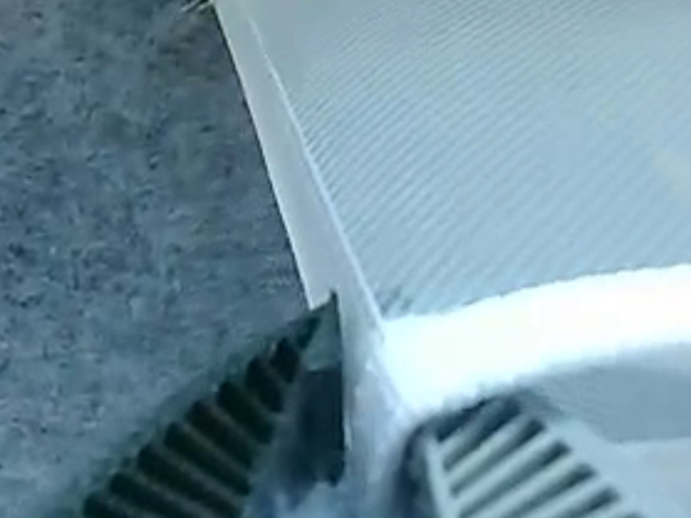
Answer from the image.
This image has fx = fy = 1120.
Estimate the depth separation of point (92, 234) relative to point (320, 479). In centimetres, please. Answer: Approx. 14.1 cm
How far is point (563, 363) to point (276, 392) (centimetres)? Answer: Approx. 3.1 cm
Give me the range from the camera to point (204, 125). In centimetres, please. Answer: Approx. 27.3 cm
